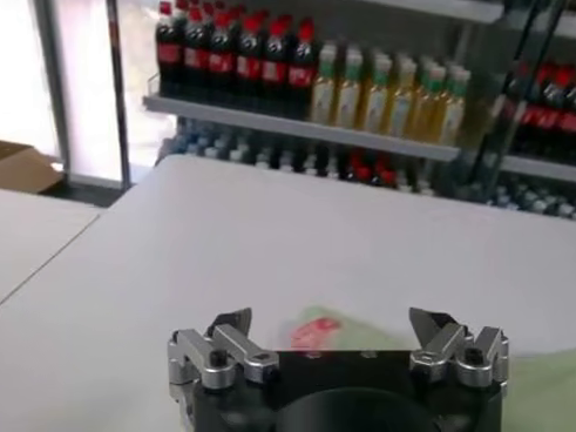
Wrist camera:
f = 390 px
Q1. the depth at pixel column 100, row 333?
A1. Along the camera's viewing axis, pixel column 100, row 333 is 28.5 centimeters out.

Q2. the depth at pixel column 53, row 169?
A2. Along the camera's viewing axis, pixel column 53, row 169 is 190.0 centimeters out.

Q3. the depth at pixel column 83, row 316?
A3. Along the camera's viewing axis, pixel column 83, row 316 is 29.7 centimeters out.

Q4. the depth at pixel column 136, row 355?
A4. Along the camera's viewing axis, pixel column 136, row 355 is 27.4 centimeters out.

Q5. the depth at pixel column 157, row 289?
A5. Along the camera's viewing axis, pixel column 157, row 289 is 33.4 centimeters out.

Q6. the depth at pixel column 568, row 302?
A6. Along the camera's viewing axis, pixel column 568, row 302 is 39.3 centimeters out.

